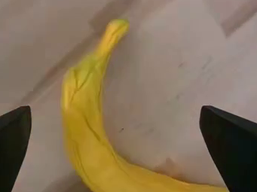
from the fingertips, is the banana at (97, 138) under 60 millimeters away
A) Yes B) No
A) Yes
